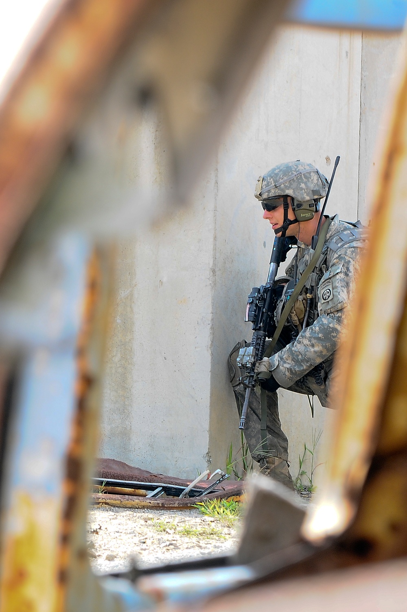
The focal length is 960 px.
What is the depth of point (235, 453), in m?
3.899
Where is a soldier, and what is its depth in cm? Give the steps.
Pixel: (307, 310)
Opposite edges: (277, 479), (317, 170)
Size in pixels = sqrt((317 - 277)^2 + (479 - 170)^2) = 312 px
Real size: about 121.5 cm
Distance from the camera = focal length * real size / size in pixels = 960 * 121.5 / 312 = 373.8 cm
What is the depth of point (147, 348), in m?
3.924
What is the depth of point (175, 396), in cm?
384.2
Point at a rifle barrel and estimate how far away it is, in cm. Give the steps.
Pixel: (245, 408)
Opposite edges: (241, 428), (249, 387)
Size in pixels = sqrt((249 - 241)^2 + (428 - 387)^2) = 42 px
Real size: about 16.4 cm
Distance from the camera = focal length * real size / size in pixels = 960 * 16.4 / 42 = 374.9 cm
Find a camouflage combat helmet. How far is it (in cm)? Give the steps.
Pixel: (292, 182)
Opposite edges: (256, 184), (327, 181)
Size in pixels = sqrt((327 - 256)^2 + (184 - 181)^2) = 71 px
Real size: about 28.0 cm
Distance from the camera = focal length * real size / size in pixels = 960 * 28.0 / 71 = 378.6 cm
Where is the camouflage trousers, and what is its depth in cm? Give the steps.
Pixel: (272, 410)
Opposite edges: (243, 340), (278, 458)
Size in pixels = sqrt((278 - 243)^2 + (458 - 340)^2) = 123 px
Real size: about 48.8 cm
Distance from the camera = focal length * real size / size in pixels = 960 * 48.8 / 123 = 380.9 cm
